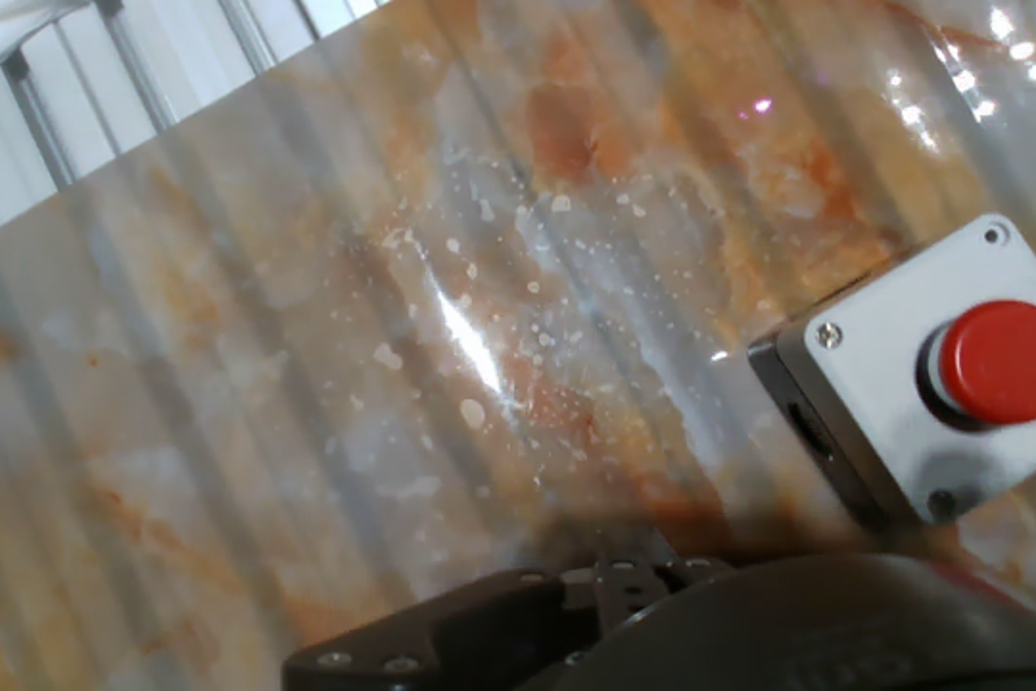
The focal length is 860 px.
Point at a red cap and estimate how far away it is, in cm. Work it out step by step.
Position in the image: (1006, 352)
Endpoints: (1009, 302), (1009, 423)
Apparent size = 423 − 302 = 121 px
True size ≈ 3.2 cm
Distance = focal length × true size ÷ apparent size = 860 × 3.2 ÷ 121 = 22.7 cm
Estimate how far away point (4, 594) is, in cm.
32.9
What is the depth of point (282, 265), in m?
0.337
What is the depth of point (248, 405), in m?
0.332
